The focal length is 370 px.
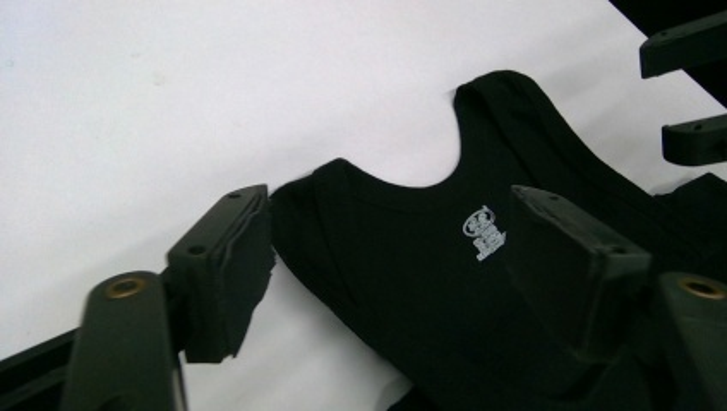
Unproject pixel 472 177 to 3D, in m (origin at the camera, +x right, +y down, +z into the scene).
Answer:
(0.066, -0.017, 0.227)

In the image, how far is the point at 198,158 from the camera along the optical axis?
184 millimetres

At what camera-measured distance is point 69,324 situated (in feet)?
0.466

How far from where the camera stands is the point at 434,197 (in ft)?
0.697

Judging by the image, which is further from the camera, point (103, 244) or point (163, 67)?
point (163, 67)

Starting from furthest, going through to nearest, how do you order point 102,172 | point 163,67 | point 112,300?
point 163,67 → point 102,172 → point 112,300

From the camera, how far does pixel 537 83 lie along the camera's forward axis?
0.285 metres

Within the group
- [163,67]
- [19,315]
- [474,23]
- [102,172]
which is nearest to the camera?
[19,315]

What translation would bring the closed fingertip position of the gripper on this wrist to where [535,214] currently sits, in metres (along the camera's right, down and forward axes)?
(0.032, 0.000, -0.021)

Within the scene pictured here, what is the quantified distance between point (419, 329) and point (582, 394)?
0.089 m

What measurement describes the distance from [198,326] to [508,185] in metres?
0.206

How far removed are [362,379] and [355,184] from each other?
0.096 m

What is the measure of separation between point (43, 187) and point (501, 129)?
0.251m

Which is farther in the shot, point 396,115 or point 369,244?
point 396,115

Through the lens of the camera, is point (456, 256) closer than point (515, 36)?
Yes

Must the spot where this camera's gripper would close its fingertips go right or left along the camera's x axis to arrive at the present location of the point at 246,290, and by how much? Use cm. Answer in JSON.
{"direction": "left", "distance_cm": 3.6}

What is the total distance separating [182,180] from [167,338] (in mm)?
139

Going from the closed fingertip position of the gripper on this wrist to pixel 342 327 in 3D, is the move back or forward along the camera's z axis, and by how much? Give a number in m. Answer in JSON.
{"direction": "forward", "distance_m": 0.058}

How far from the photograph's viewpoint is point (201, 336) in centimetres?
7.1

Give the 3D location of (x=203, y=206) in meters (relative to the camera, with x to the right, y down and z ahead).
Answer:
(-0.076, 0.000, 0.175)

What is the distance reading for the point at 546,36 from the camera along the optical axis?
1.037 ft

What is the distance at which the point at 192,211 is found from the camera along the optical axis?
17.3 centimetres

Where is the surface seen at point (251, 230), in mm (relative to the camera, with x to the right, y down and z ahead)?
(-26, 6, 86)

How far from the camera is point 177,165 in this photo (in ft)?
0.590

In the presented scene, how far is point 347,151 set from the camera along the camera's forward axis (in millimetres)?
211

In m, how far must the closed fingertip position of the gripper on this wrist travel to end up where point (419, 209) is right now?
0.097

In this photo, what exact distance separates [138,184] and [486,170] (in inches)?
7.52
